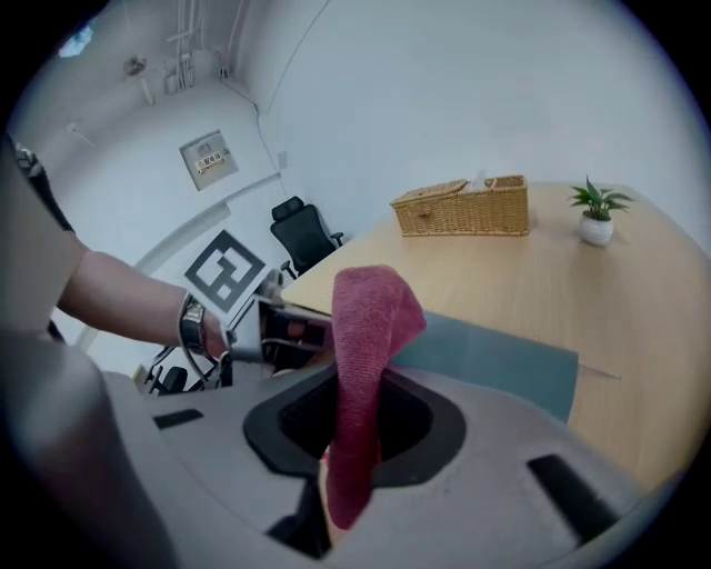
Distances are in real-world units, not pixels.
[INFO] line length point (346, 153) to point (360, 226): 62.2 cm
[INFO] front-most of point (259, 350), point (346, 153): Point (259, 350)
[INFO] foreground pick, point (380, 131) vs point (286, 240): Point (380, 131)
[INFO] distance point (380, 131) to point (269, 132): 155.3 cm
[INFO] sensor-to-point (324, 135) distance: 107.0 cm
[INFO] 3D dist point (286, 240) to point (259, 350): 185.9 cm
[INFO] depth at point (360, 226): 149.2 cm
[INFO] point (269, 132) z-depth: 143.5 cm
